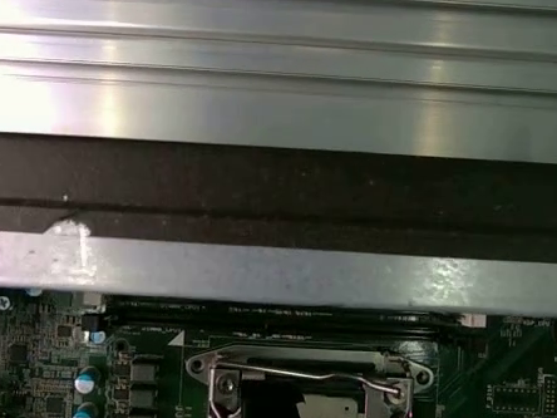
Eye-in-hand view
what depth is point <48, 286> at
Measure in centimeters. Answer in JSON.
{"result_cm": 5.8}
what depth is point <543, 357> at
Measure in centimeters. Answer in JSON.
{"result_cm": 22.1}
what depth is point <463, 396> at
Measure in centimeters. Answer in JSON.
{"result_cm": 21.7}
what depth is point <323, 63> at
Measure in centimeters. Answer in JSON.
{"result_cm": 24.0}
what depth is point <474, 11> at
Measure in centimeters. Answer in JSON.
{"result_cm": 24.5}
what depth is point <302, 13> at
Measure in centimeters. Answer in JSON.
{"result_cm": 23.7}
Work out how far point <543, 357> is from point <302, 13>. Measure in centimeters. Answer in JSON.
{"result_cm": 18.6}
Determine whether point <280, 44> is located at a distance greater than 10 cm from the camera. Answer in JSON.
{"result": true}
